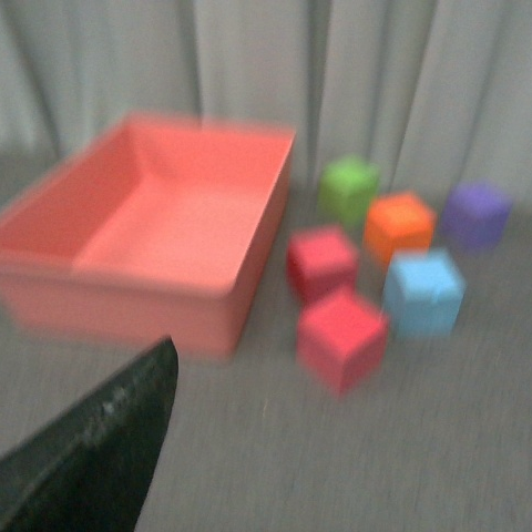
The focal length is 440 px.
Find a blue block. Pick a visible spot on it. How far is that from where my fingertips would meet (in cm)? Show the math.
Where the fingertips would meet: at (355, 365), depth ≈ 10.2 cm
Blue block: at (423, 288), depth ≈ 42.7 cm
Ahead = object depth - fingertip depth = 42.7 - 10.2 = 32.5 cm
Right of the fingertips ≈ 9.5 cm
Down from the fingertips ≈ -0.6 cm
Total distance = √(ahead² + right² + down²) = √(32.5² + 9.5² + (-0.6)²) = 33.9 cm
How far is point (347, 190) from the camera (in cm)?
59.0
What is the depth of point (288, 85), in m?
0.634
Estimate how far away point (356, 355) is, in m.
0.377
